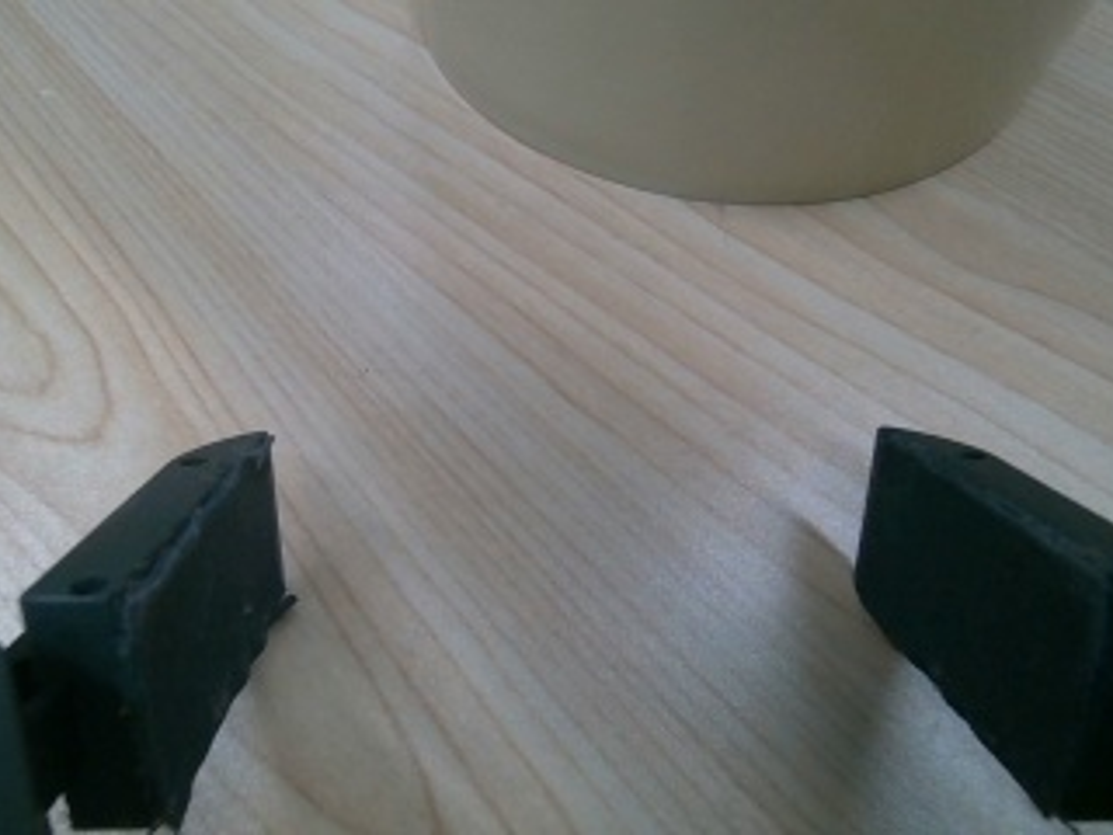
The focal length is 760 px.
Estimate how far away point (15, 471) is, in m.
0.11
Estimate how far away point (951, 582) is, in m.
0.07
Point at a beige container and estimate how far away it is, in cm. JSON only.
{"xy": [711, 99], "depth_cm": 11.7}
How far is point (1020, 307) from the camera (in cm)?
12.3
